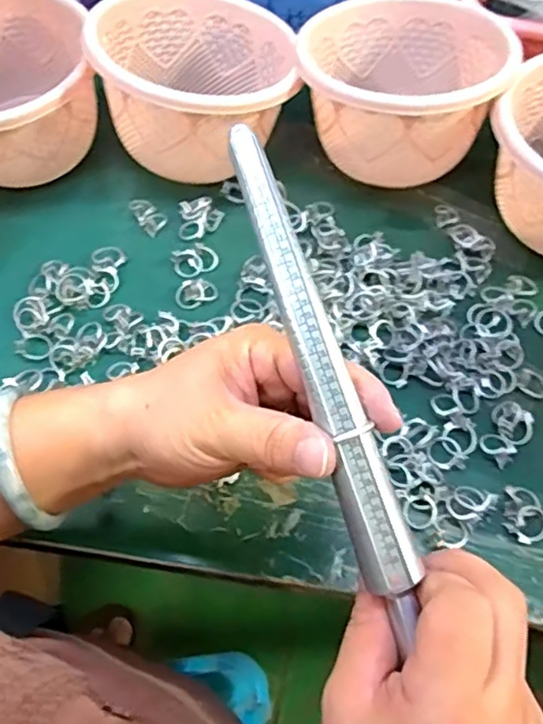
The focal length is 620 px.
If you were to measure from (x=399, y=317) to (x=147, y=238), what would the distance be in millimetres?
194

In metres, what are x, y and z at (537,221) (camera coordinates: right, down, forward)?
(0.174, -0.091, 0.408)

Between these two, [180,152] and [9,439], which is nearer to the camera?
[9,439]

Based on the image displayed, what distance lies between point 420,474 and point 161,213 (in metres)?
0.271

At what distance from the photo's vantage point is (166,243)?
460 millimetres

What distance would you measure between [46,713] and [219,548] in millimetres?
160

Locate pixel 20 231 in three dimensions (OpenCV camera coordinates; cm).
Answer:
(-19.1, -9.9, 47.2)

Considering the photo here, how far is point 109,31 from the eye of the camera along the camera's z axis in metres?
0.445

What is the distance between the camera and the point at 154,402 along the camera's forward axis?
26.0 cm

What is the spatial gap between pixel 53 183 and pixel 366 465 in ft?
1.250

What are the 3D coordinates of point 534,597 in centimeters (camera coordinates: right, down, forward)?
(13.9, 12.4, 32.6)

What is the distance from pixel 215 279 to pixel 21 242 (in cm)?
15.1

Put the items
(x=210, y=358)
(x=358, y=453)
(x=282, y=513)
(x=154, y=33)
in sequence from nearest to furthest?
(x=358, y=453)
(x=210, y=358)
(x=282, y=513)
(x=154, y=33)

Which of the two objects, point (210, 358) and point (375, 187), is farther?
point (375, 187)

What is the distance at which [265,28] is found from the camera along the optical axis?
1.570ft

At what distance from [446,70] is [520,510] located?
0.341 m

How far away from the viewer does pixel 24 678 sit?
195mm

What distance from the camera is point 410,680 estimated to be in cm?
20.4

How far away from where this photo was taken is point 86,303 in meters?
0.424

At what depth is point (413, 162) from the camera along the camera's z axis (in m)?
0.441

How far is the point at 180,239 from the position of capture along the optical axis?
1.511 ft

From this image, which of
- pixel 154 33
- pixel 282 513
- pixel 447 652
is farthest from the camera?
pixel 154 33

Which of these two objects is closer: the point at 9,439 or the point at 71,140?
the point at 9,439
